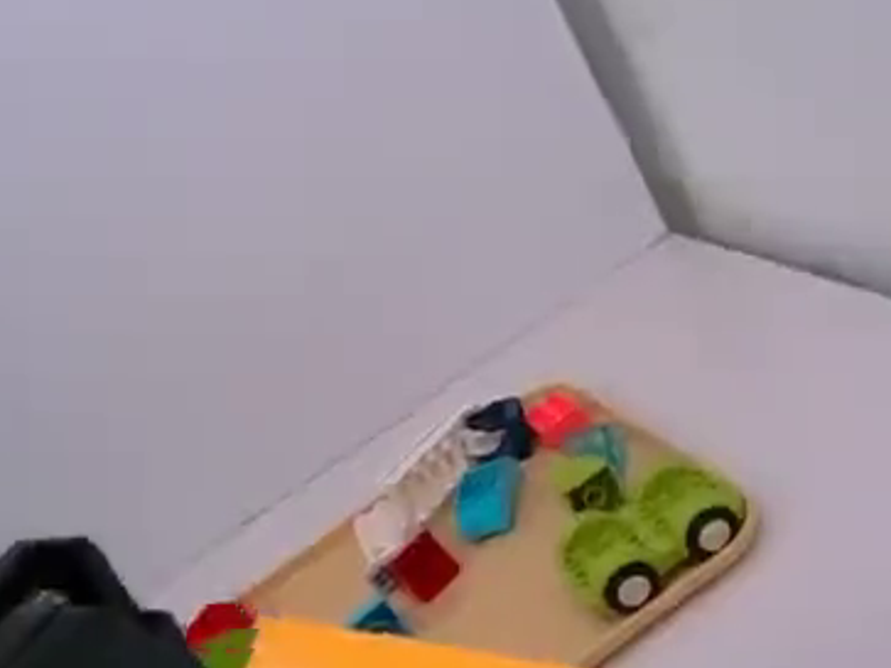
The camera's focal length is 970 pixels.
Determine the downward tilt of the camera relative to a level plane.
Around 20 degrees
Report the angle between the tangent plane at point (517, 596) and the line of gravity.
Around 89 degrees
